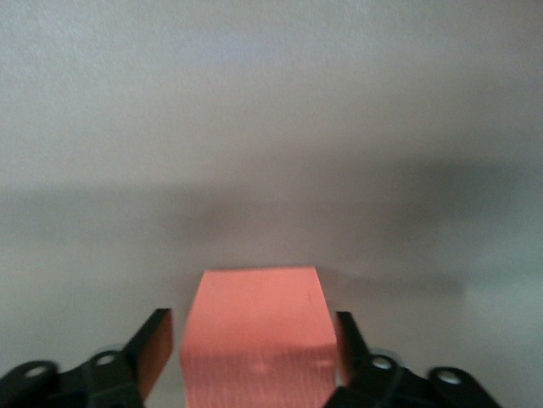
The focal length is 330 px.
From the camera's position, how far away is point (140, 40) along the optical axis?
14.8 centimetres

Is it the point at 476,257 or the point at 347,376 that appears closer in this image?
the point at 347,376

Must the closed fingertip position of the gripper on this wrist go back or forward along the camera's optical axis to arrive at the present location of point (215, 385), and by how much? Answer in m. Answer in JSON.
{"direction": "back", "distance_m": 0.039}

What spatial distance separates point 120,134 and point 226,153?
52mm

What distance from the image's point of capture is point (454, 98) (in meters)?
0.16

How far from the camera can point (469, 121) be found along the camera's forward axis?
164 mm

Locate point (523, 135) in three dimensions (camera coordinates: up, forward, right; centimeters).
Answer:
(3.7, 16.6, 12.7)

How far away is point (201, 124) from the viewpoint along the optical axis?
0.16 meters

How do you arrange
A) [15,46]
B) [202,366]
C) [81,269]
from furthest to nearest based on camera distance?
[81,269]
[15,46]
[202,366]

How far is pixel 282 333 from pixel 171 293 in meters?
0.08

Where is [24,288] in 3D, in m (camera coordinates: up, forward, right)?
(-0.045, 0.183, -0.140)

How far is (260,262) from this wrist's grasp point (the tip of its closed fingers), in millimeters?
37

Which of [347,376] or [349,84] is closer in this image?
[347,376]

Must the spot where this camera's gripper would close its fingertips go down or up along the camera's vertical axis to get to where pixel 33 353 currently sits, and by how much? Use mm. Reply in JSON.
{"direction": "down", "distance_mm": 25}

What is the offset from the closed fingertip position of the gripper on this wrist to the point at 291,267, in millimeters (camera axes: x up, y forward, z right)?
(29, 19, 20)

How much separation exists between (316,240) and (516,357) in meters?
0.15

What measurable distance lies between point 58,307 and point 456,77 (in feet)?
0.80

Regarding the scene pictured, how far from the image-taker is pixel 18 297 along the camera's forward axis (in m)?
0.18

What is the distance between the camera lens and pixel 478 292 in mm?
192

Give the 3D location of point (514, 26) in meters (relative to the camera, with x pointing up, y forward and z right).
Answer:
(0.084, 0.151, 0.111)

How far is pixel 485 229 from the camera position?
0.18 meters

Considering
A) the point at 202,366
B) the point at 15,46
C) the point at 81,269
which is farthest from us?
the point at 81,269

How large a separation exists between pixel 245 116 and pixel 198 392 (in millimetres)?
121

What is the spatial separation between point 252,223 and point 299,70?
80 mm

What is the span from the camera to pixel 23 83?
0.15 metres

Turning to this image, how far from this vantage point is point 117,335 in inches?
7.59

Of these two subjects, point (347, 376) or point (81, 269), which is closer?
point (347, 376)
